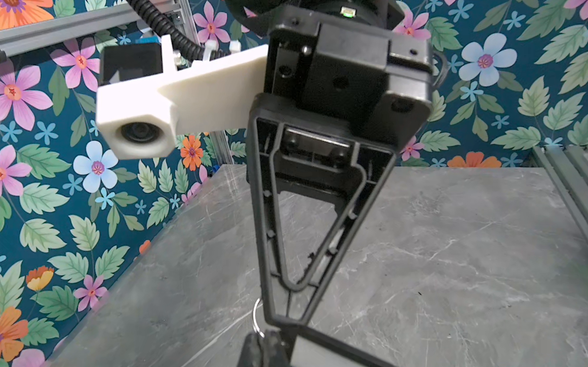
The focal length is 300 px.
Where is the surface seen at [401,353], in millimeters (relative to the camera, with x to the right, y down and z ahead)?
(125, 188, 373)

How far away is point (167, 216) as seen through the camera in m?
0.69

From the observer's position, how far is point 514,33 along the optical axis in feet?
1.85

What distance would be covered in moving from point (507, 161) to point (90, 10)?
0.85 metres

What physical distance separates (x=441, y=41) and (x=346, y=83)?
58.6 cm

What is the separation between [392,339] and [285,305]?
328 millimetres

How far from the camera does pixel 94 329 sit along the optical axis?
1.501ft

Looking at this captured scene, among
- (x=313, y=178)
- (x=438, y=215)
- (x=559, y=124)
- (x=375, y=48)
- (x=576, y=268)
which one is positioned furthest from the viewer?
(x=559, y=124)

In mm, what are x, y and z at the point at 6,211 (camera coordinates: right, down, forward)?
(-415, 37, 394)

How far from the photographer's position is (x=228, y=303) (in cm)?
46.2

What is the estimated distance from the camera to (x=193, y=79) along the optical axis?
0.440ft

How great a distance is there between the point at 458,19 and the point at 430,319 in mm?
490

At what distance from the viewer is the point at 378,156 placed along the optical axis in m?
0.13

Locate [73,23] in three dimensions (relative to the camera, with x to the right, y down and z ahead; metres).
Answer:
(-0.354, -0.241, 0.445)

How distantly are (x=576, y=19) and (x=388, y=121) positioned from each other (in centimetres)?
62.7

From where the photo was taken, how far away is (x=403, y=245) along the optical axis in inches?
19.92

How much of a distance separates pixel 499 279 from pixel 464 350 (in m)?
0.12

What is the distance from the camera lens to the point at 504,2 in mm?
543

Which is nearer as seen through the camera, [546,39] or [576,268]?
[576,268]

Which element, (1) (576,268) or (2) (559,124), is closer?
(1) (576,268)

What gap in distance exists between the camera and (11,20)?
39.3cm

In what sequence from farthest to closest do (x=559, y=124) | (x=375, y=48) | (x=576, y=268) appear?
1. (x=559, y=124)
2. (x=576, y=268)
3. (x=375, y=48)

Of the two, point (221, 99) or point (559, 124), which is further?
point (559, 124)
